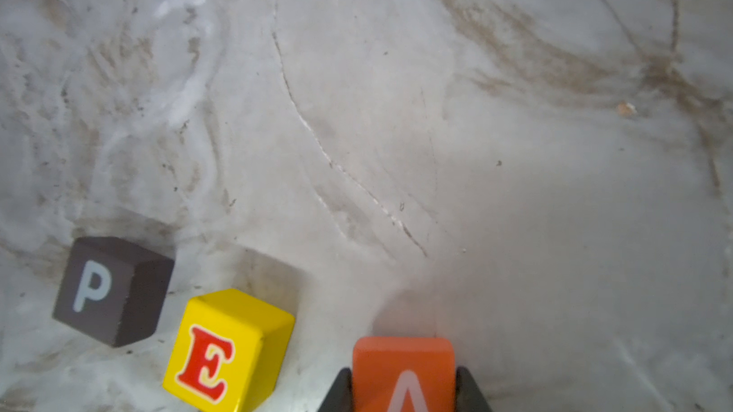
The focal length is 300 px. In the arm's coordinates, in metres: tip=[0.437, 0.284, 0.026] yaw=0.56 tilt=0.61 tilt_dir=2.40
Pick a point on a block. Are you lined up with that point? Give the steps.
Block: pixel (402, 405)
Spot straight below the gripper: (406, 383)
Error right in the image ~ 0.000 m
Error up in the image ~ -0.001 m
Image right, in the arm's axes = (cos(yaw), sin(yaw)) = (cos(0.56), sin(0.56)) = (0.847, 0.531)
Image up, in the arm's axes = (-sin(yaw), cos(yaw)) = (-0.531, 0.847)
Move = error right * image right + error up * image up = 0.000 * (0.847, 0.531) + (-0.001) * (-0.531, 0.847) = (0.001, -0.001) m
New position = tip + move = (0.437, 0.284) + (0.001, -0.001) = (0.438, 0.283) m
Length of the move = sqrt(0.001**2 + (-0.001)**2) = 0.001 m
Lined up (within 0.02 m)? 0.001 < 0.02, so yes
